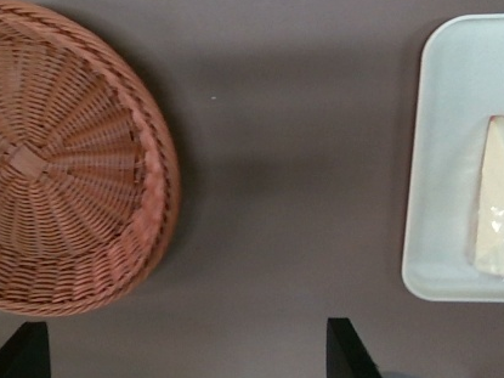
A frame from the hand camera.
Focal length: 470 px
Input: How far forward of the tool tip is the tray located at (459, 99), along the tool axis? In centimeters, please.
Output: 24.1 centimeters or so.
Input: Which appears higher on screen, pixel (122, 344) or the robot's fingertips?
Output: In the photo, the robot's fingertips appear higher than pixel (122, 344).
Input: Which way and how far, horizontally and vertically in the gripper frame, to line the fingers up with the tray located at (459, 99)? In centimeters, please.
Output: Shift 21.4 centimeters right and 5.9 centimeters up.
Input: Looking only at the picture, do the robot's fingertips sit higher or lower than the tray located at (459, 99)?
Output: In the picture, the robot's fingertips appear lower than the tray located at (459, 99).
